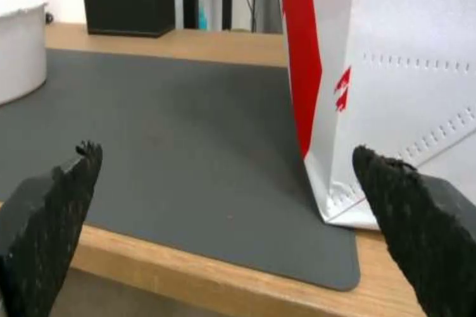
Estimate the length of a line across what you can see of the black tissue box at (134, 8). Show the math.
Physical size ≈ 22.7 cm
Opposite edges: (85, 9), (174, 8)
Size in pixels = sqrt((174 - 85)^2 + (9 - 8)^2) = 89 px
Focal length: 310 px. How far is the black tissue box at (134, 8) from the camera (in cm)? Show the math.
Depth = focal length * physical size / size in pixels = 310 * 22.7 / 89 = 79.1 cm
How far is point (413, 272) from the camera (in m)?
0.095
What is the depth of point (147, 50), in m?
0.669
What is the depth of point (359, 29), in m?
0.192
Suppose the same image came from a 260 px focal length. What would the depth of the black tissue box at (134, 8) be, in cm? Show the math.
Depth = focal length * physical size / size in pixels = 260 * 22.7 / 89 = 66.3 cm
